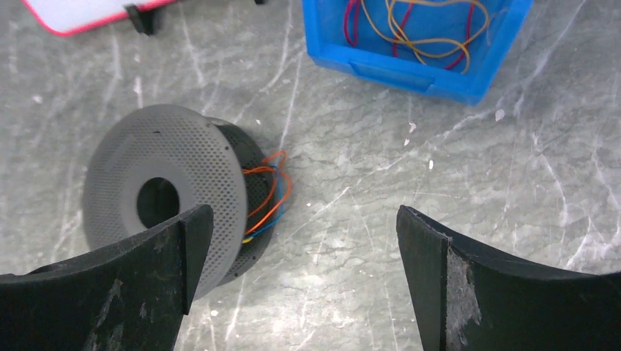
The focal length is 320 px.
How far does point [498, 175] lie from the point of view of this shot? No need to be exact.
Approx. 29 cm.
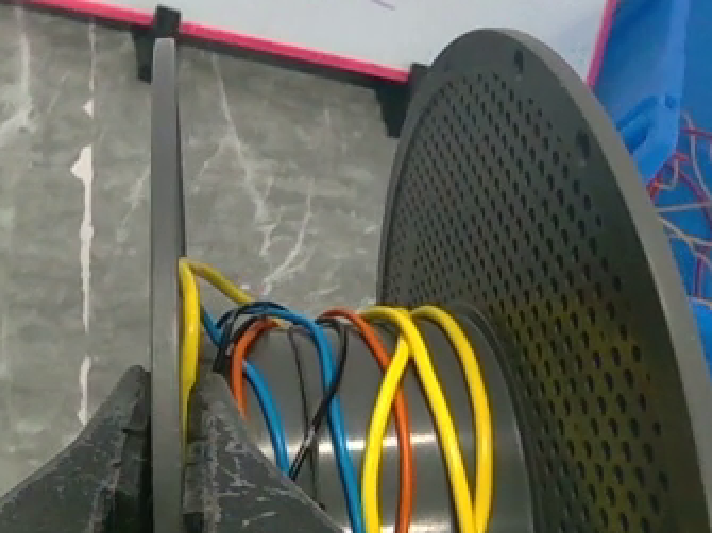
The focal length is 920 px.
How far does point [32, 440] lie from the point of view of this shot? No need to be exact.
Approx. 36 cm.
